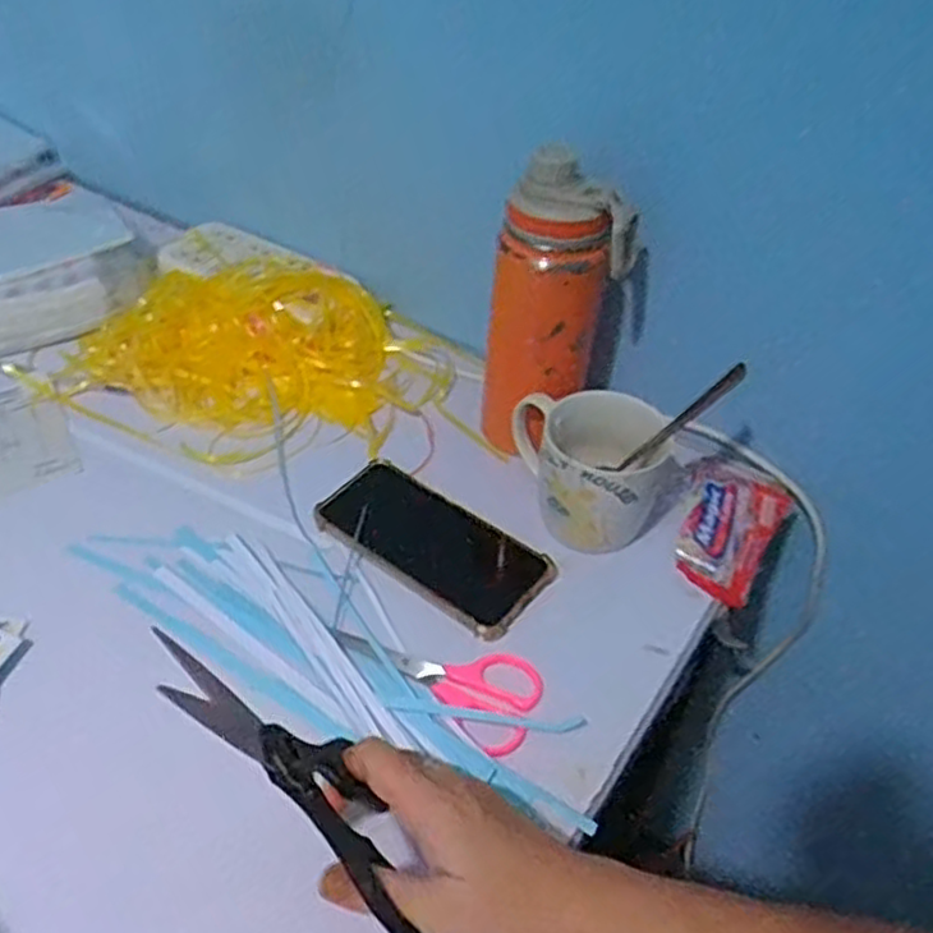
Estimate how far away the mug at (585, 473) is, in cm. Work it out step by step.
Edges: (514, 443), (673, 443)
True span across the view ≈ 11.3 cm
Span in pixels = 673 - 514 = 159 px
Focal length ≈ 850 px
Depth = focal length · true span / span in pixels = 850 · 11.3 / 159 = 60.4 cm
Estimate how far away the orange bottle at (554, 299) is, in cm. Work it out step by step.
Edges: (543, 146), (512, 455)
True span across the view ≈ 22.2 cm
Span in pixels = √((543 - 512)² + (455 - 146)²) = 311 px
Depth = focal length · true span / span in pixels = 850 · 22.2 / 311 = 60.7 cm
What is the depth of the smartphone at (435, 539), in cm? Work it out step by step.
Edges: (343, 484), (527, 607)
True span across the view ≈ 15.9 cm
Span in pixels = √((527 - 343)² + (607 - 484)²) = 221 px
Depth = focal length · true span / span in pixels = 850 · 15.9 / 221 = 61.2 cm
